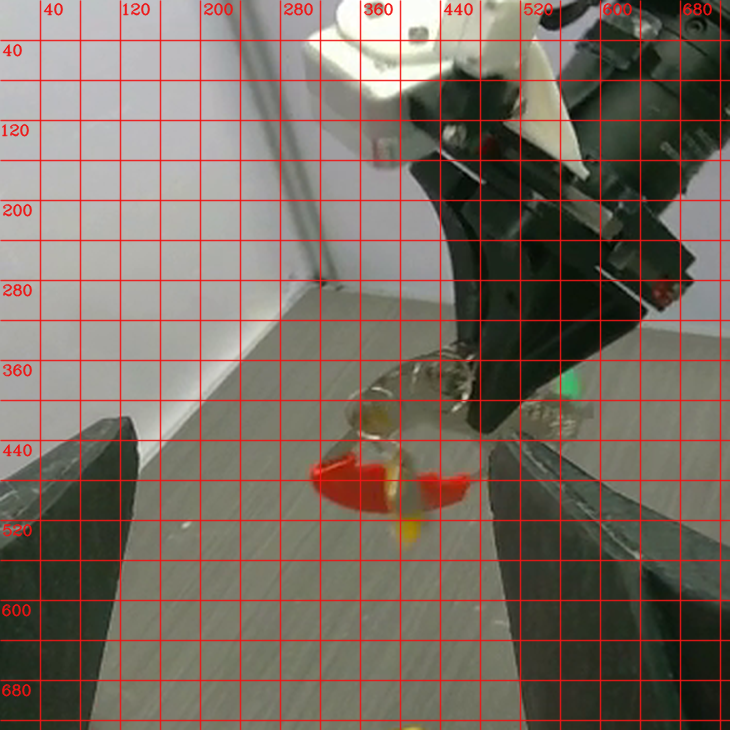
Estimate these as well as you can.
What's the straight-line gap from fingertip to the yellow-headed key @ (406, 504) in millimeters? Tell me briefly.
Something like 189 mm.
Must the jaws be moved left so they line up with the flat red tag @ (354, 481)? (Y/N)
N
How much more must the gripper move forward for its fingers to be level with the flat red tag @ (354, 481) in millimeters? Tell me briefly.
83 mm more.
